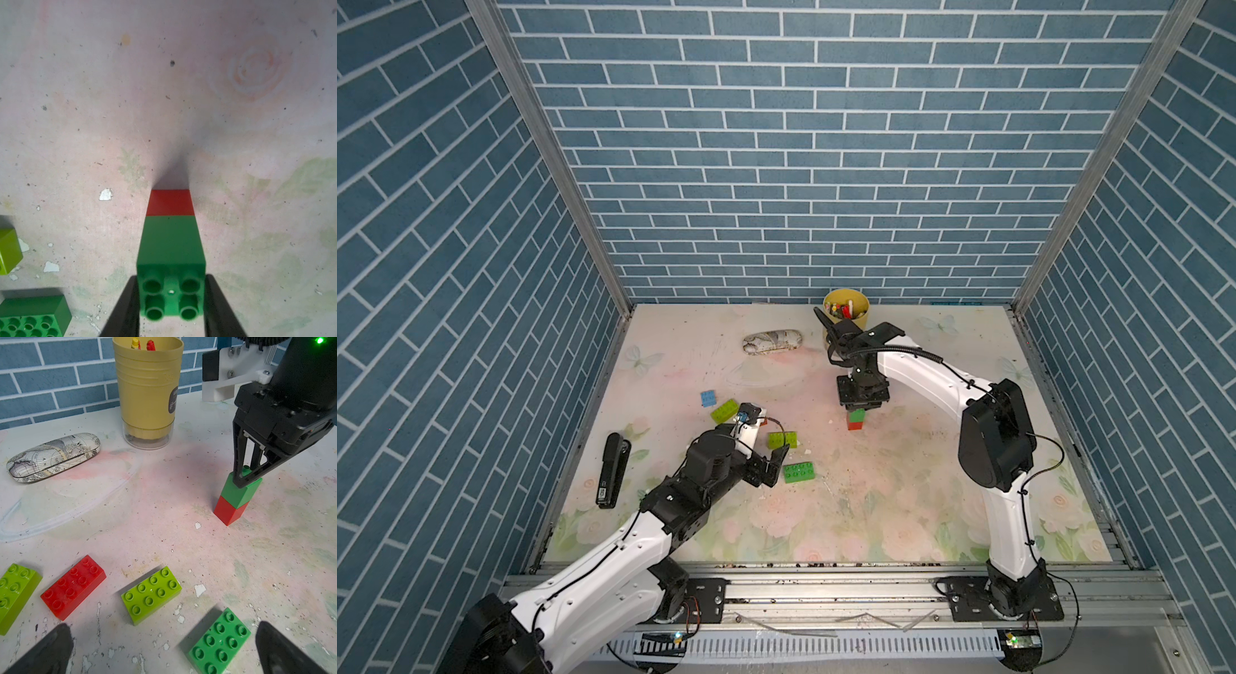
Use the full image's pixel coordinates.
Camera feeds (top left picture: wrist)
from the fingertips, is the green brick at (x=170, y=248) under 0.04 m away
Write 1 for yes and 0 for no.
1
